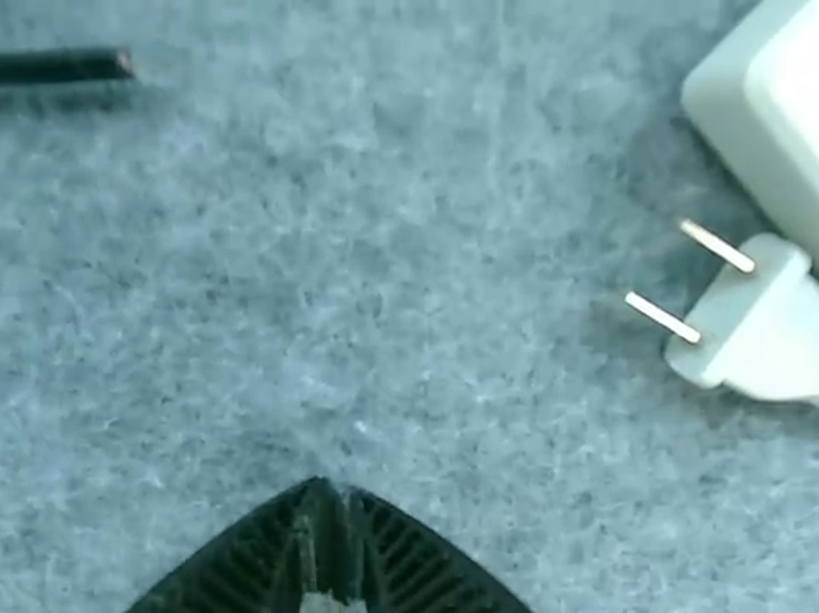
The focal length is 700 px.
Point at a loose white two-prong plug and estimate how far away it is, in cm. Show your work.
Pixel: (755, 319)
Edges: (740, 392), (783, 240)
Span in the image = √((783 - 740)² + (392 - 240)²) = 158 px
Real span ≈ 2.3 cm
Distance from the camera = focal length × real span / span in the image = 700 × 2.3 / 158 = 10.2 cm
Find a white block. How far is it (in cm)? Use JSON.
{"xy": [793, 108], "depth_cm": 8.6}
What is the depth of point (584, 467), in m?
0.121
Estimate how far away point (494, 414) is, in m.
0.118
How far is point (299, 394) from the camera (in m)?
0.116
